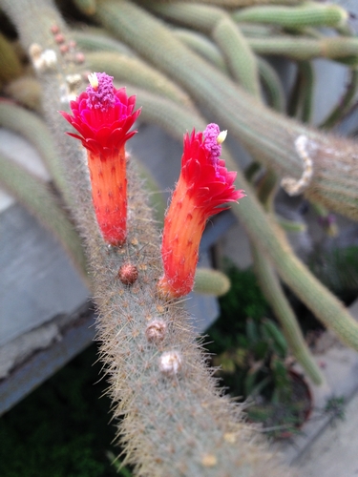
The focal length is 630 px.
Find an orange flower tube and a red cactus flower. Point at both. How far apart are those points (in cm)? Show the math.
Orange flower tube: pixel (195, 207), depth ≈ 22.9 cm
Red cactus flower: pixel (106, 149), depth ≈ 23.2 cm
Gap across the image ≈ 3.9 cm
Depth gap = 23.2 - 22.9 = 0.3 cm
Total distance = √(gap across the image² + depth gap²) = √(3.9² + 0.3²) = 3.9 cm
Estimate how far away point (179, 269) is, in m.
0.233
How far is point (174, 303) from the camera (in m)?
0.236
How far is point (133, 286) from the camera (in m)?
0.238
